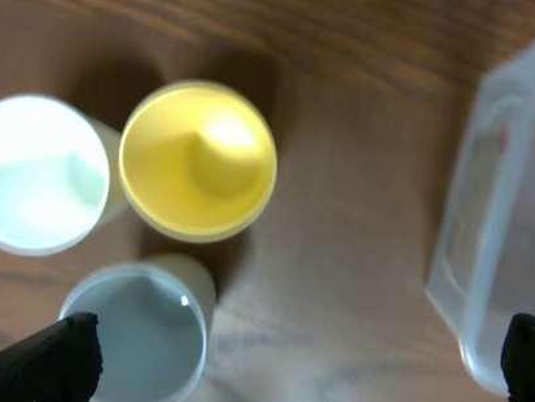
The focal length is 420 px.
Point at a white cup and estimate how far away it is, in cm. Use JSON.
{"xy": [38, 191], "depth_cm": 25.0}
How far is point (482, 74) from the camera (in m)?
0.287
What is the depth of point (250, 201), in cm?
24.2
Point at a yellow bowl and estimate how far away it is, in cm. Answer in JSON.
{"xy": [196, 143], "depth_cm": 28.6}
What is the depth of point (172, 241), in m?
0.292
